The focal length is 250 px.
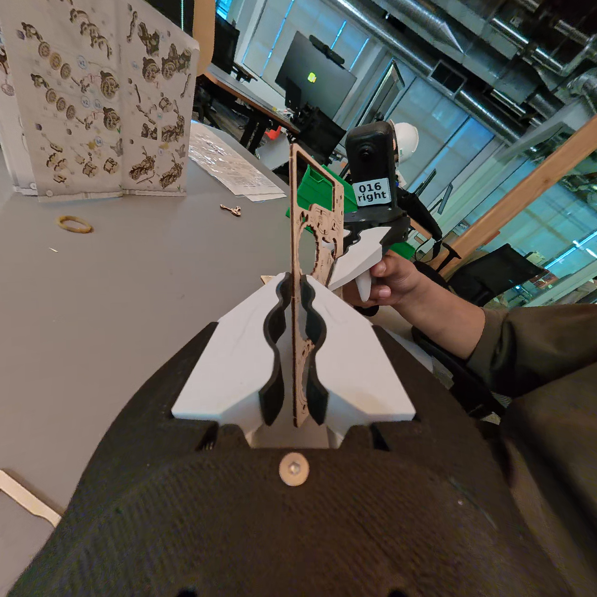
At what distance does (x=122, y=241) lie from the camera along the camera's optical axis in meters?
0.229

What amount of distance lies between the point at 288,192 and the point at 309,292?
0.609 m

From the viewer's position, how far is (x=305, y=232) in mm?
525

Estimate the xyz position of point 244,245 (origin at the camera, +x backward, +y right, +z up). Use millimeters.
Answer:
(-346, -75, 73)

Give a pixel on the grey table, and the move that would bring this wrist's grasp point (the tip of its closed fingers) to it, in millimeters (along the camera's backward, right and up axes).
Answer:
(129,290), offset (-45, -134, -8)

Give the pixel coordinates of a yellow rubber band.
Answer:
[74,224]

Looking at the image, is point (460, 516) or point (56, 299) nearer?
point (460, 516)

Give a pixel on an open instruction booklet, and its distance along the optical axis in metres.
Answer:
[96,106], 0.215 metres

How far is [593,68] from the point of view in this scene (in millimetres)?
2522

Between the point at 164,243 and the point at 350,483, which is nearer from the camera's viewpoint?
the point at 350,483

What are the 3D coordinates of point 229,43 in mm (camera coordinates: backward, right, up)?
(-2827, -784, 2883)

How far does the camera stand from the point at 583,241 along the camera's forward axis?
439.6 centimetres

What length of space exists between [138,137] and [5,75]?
3.95 inches

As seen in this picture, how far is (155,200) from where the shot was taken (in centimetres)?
30.0

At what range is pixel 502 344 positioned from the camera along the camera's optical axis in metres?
0.386

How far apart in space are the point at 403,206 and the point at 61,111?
169.7 cm

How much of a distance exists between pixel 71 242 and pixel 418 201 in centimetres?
168.1

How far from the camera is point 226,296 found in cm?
25.6

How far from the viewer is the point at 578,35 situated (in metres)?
2.578

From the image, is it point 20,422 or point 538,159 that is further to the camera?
point 538,159
